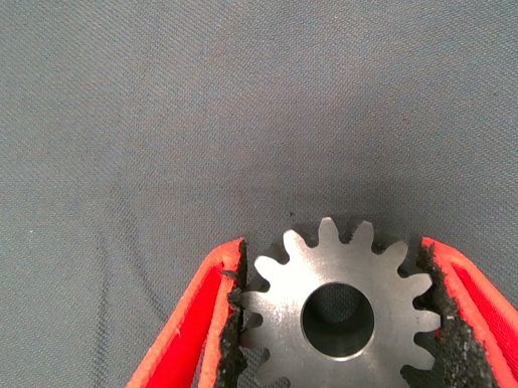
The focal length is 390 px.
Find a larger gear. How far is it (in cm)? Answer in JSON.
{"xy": [355, 354], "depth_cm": 7.5}
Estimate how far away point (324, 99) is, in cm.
11.4
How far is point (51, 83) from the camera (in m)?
0.12
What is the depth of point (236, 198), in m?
0.11
